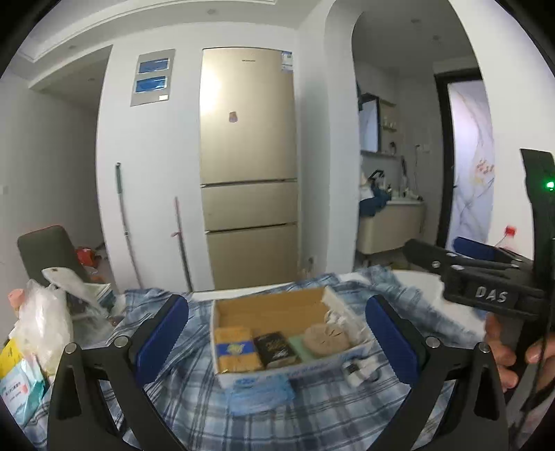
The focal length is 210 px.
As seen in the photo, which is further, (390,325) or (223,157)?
(223,157)

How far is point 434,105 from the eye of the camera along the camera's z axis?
1360 millimetres

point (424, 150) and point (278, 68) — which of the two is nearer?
point (278, 68)

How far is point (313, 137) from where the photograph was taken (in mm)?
1422

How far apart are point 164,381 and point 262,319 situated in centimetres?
22.3

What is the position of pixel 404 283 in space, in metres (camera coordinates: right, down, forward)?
(0.352, 0.136, 0.503)

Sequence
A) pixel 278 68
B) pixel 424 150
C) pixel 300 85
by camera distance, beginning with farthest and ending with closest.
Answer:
pixel 424 150 → pixel 300 85 → pixel 278 68

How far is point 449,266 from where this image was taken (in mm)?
94

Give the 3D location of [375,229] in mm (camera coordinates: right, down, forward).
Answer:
(734, -38, 1474)

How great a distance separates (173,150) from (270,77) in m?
0.87

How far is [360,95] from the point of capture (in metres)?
1.26

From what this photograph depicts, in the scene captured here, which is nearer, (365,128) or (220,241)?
(220,241)

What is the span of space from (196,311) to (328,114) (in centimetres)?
131.1

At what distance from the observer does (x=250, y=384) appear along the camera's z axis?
0.759ft

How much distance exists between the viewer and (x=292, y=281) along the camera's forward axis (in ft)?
4.33

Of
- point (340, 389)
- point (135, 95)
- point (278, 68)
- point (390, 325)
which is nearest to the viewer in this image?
point (390, 325)

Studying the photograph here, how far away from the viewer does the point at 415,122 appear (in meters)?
1.65

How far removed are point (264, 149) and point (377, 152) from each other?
1299 millimetres

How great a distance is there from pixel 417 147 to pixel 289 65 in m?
1.56

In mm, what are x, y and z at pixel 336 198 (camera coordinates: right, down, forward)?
(389, -230, 1346)

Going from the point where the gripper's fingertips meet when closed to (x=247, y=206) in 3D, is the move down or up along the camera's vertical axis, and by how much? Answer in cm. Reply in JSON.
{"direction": "up", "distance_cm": 17.9}

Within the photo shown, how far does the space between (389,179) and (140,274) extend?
8.204ft

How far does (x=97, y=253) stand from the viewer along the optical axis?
7.360 feet

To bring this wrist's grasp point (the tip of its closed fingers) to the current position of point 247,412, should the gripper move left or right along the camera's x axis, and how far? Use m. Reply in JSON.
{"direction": "left", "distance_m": 0.036}

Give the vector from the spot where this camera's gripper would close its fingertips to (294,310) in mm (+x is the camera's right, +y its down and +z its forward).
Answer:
(35, 123, 290)

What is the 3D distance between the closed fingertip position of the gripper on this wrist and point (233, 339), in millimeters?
205

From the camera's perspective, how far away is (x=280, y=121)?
103.8cm
